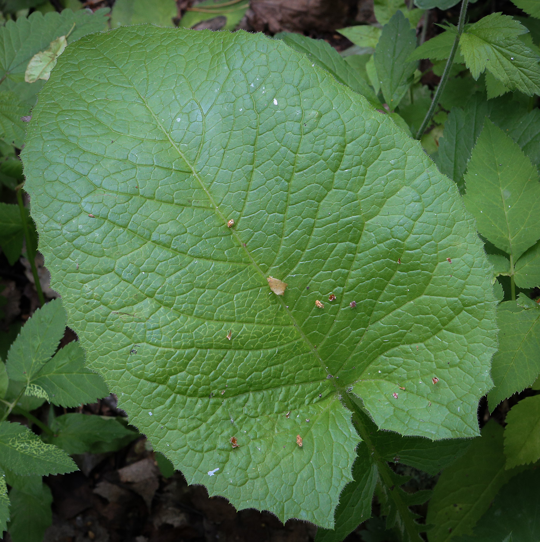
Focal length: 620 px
What's the z-distance of the dried leaf fragment on leaf located at (45, 60) from the camera in cm? Digits only.

31.6

Please tell me whether the spot at (349, 138) or the green plant stem located at (29, 247) is farther from the camera.

green plant stem located at (29, 247)

Please tell me the depth of the spot at (364, 206) as seen from the camera. (Unit: cm) Digits only.

22.3

If I drew a straight line from the green plant stem located at (29, 247) to the dried leaf fragment on leaf located at (45, 60), how long would it be in cm? Digits only.

9.6

depth from camera for the spot at (163, 425)
(Unit: cm) Digits only.

21.9

What's the range from the camera to the spot at (63, 422) in cm? Digits only.

30.5

Checking: how far is the spot at (364, 206) from the spot at (163, 425) in cm? Digits only.

10.5

